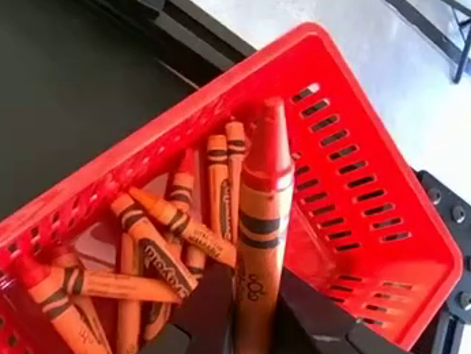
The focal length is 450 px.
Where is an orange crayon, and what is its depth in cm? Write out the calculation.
Position in the image: (217, 143)
Endpoints: (217, 135), (221, 235)
Span in pixels = sqrt((221 - 217)^2 + (235 - 135)^2) = 100 px
Real span ≈ 4.1 cm
Distance = focal length * real span / span in pixels = 450 * 4.1 / 100 = 18.4 cm
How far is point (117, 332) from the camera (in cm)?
15.5
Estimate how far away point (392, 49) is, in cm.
157.6
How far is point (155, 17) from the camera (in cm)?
17.8
